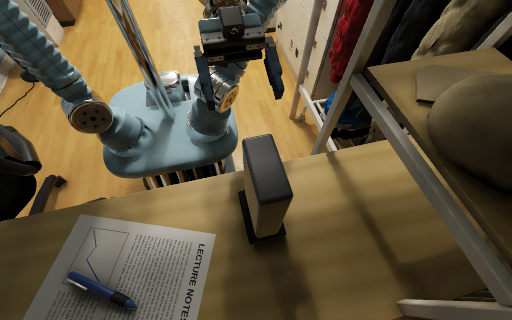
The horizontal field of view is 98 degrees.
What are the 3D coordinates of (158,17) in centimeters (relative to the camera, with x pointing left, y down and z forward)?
(96.5, -141.0, 221.6)

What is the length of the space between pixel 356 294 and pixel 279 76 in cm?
38.8

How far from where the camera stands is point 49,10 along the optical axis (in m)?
1.893

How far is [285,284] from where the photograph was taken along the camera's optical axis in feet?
1.294

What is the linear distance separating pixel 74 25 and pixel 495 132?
2997 mm

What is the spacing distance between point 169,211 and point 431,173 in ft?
1.456

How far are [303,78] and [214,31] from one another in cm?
101.9

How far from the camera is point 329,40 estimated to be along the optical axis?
1.166 m

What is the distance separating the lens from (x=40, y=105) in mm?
1592

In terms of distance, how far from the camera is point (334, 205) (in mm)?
471

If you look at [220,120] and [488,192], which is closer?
[488,192]

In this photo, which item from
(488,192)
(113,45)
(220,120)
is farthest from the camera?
(113,45)

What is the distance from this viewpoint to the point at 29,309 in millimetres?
370

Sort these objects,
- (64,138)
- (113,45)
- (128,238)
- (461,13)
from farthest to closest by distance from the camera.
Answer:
(113,45)
(64,138)
(461,13)
(128,238)

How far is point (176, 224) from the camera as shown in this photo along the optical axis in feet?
1.460

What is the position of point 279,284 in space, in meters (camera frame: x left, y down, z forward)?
(-0.041, 0.219, 0.394)

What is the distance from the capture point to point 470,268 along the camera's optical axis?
0.412 metres

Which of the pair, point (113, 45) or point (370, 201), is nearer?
point (370, 201)

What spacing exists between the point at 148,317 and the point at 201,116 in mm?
581

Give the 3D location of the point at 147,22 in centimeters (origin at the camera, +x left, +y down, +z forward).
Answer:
(105.0, -133.1, 216.7)

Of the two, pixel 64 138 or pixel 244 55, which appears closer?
pixel 244 55

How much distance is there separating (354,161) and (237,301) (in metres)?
0.383

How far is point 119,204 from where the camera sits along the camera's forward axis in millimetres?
464
